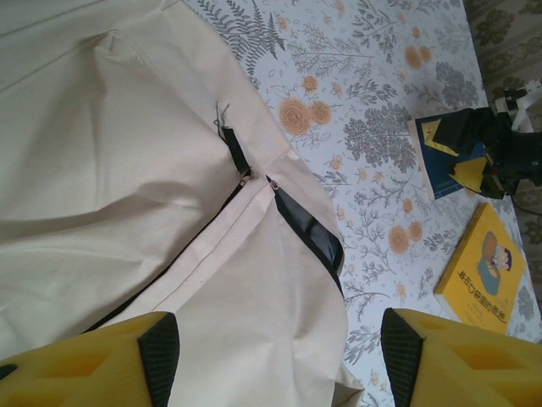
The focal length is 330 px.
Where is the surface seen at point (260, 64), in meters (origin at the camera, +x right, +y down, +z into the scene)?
(-0.016, -0.162, 0.381)

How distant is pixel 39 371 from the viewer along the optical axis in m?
0.06

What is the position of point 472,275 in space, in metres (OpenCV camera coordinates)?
(0.308, 0.110, 0.506)

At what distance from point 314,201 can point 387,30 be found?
349 mm

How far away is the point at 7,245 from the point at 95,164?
6.8 cm

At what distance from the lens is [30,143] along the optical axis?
210 mm

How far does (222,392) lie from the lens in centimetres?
23.9

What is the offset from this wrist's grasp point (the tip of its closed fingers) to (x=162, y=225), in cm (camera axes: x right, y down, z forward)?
(-7.9, -1.9, 13.4)

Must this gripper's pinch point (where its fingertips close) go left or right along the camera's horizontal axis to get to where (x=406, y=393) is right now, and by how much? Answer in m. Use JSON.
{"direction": "right", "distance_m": 0.030}

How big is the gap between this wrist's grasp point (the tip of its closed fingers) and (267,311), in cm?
18.6

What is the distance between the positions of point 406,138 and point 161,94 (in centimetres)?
37.3

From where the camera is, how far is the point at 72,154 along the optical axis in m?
0.21

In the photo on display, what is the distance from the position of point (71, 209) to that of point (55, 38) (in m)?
0.11

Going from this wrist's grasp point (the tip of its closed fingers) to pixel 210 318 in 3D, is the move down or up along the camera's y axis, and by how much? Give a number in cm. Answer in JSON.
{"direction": "down", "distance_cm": 5.3}

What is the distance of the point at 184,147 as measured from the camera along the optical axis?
10.36 inches

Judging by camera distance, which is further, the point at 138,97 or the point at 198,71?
the point at 198,71

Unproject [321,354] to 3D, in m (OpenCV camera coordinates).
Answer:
(0.043, 0.134, 0.295)

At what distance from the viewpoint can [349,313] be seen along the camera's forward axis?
15.37 inches

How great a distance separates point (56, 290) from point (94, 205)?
0.183ft

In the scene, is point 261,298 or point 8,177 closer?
point 8,177

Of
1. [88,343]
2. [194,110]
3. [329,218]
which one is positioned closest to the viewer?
[88,343]

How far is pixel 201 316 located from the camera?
0.822 ft

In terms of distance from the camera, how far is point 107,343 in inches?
2.82

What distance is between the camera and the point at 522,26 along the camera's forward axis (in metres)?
0.62

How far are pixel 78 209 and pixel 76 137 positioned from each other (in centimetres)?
4.8

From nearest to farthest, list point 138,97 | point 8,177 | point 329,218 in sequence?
point 8,177 → point 138,97 → point 329,218

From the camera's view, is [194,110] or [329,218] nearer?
[194,110]
